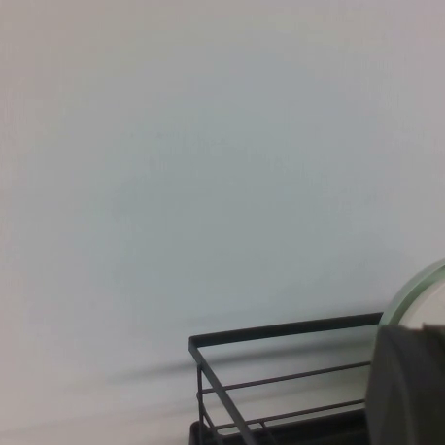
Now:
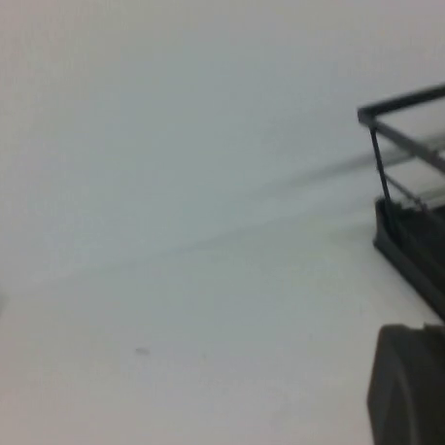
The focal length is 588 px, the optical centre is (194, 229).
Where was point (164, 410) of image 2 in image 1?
out of view
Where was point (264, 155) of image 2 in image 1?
[96, 355]
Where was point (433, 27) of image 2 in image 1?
[266, 271]
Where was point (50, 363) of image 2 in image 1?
out of view
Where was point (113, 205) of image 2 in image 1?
out of view
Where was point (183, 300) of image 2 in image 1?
out of view
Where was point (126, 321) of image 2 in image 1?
out of view
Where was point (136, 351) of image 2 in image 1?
out of view
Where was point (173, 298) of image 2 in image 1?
out of view
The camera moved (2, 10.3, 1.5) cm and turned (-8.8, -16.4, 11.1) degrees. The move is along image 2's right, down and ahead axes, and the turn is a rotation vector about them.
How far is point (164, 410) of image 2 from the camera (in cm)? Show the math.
Match in image 1: out of view, so can't triangulate
Depth by eye ≈ 41.3 cm
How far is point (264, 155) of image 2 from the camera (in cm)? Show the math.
Match in image 1: (96, 355)
Lens distortion: small
Corrected for the turn = (96, 355) rotated by (8.8, 16.4, -11.1) degrees = (282, 263)
Shift in y = 263 - 155 = 108 px
Pixels from centre = 263 - 229 = 34 px
Depth = (focal length × move down - pixels from centre × move ahead) / shift = (588 × 10.3 - 34 × 1.5) / 108 = (6056.4 - 51) / 108 = 6005.4 / 108 = 55.6 cm
